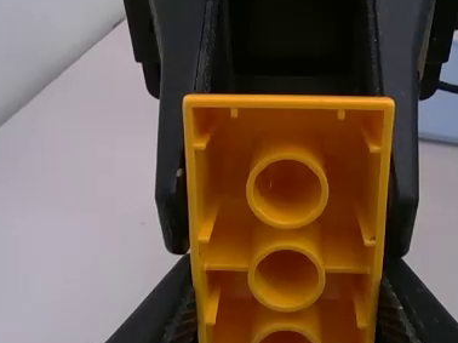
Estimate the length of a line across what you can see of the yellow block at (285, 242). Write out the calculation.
Real size ≈ 3.1 cm
Edge pixels: (190, 242), (383, 242)
Apparent size = 383 − 190 = 193 px
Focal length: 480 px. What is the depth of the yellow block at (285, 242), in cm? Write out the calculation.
Depth = focal length × real size ÷ apparent size = 480 × 3.1 ÷ 193 = 7.7 cm
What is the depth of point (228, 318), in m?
0.087
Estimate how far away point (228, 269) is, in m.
0.080
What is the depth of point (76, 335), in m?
0.326
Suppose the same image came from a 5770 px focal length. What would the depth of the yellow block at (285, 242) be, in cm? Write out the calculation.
Depth = focal length × real size ÷ apparent size = 5770 × 3.1 ÷ 193 = 92.7 cm
